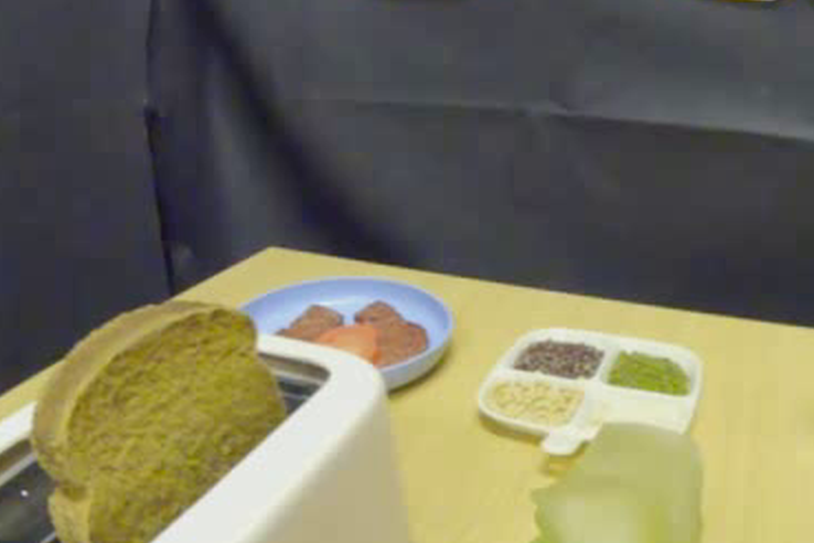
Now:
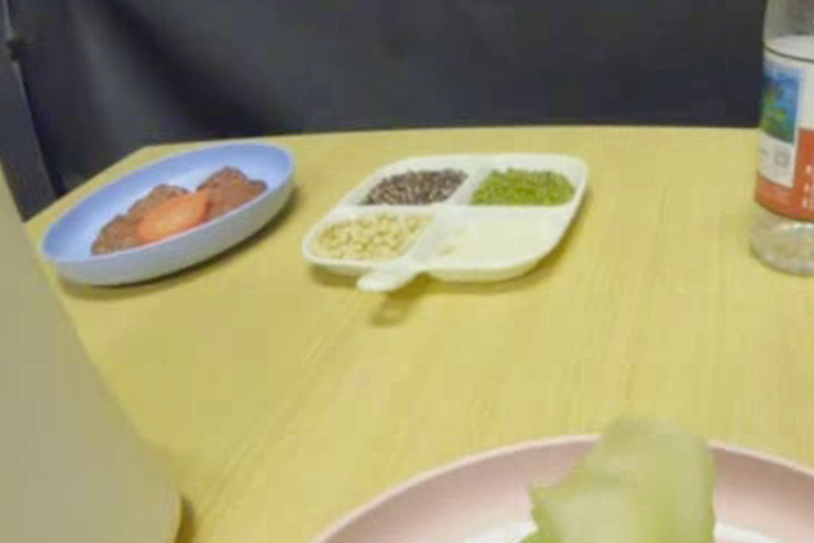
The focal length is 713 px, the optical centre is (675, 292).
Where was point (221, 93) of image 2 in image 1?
[350, 210]
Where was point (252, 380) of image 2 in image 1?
[451, 509]
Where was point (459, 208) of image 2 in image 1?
[603, 386]
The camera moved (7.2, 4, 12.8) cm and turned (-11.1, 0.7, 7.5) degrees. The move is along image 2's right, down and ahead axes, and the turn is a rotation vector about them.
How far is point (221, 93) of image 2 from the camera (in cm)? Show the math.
In image 1: (350, 210)
Lens distortion: too large to triangulate
Estimated depth ≈ 64.8 cm
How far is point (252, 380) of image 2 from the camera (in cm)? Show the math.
In image 1: (451, 509)
Lens distortion: too large to triangulate
Estimated depth ≈ 28.4 cm
